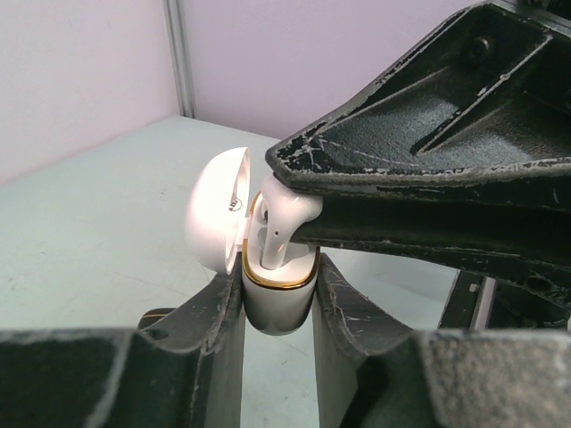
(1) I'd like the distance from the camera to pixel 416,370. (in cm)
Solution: 3.7 cm or so.
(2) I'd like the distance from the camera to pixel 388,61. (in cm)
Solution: 66.1 cm or so.
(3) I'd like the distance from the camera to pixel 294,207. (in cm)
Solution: 9.3 cm or so.
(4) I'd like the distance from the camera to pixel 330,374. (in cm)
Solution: 7.7 cm or so.
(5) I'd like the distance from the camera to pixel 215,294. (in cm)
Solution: 9.9 cm or so.
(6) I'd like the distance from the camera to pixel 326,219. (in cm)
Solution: 10.0 cm or so.
